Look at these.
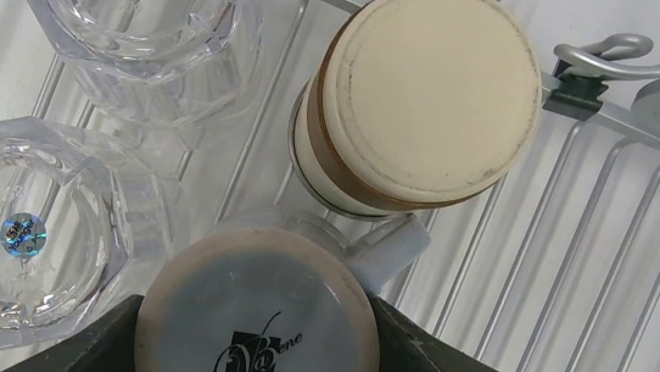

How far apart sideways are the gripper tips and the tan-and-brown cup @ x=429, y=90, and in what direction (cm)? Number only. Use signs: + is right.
5
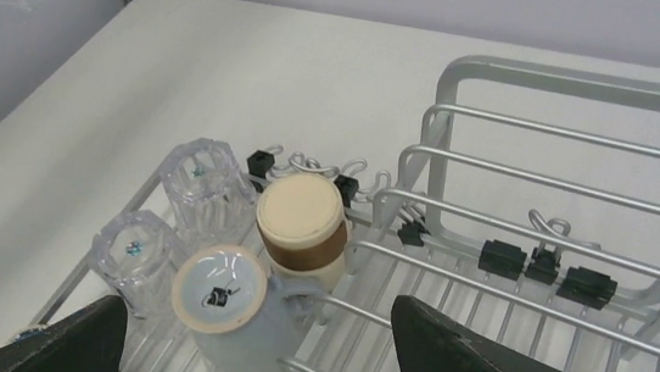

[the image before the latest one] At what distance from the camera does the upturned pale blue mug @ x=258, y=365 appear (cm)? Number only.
12
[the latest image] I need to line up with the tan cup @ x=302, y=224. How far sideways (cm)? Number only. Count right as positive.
3
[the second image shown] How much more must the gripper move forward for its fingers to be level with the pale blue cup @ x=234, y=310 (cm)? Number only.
8
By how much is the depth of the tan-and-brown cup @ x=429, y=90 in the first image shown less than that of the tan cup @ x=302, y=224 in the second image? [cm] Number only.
21
